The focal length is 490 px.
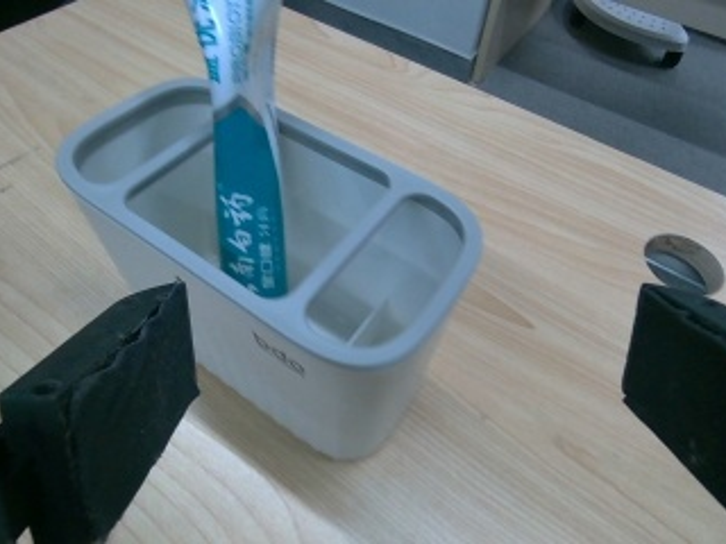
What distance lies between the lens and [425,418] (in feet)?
0.795

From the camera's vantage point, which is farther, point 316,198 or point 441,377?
point 441,377

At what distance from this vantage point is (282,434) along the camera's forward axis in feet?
0.767

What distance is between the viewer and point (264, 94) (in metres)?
0.170

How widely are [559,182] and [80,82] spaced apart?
372mm

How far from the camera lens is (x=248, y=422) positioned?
0.774 feet

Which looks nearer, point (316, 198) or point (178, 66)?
point (316, 198)

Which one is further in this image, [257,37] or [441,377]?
[441,377]

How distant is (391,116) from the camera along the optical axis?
0.383 metres

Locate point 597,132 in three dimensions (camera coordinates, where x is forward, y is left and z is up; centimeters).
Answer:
(137.2, -66.0, 39.2)

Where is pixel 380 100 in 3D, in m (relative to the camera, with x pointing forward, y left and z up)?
(0.395, -0.014, 0.138)

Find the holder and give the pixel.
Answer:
(341, 341)

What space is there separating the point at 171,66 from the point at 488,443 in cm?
37.3

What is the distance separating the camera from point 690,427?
0.245 feet

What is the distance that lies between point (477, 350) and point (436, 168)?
144mm

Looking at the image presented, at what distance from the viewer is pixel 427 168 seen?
1.151 feet

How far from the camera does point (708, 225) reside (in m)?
0.334

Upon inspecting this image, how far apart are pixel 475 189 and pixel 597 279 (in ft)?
0.327
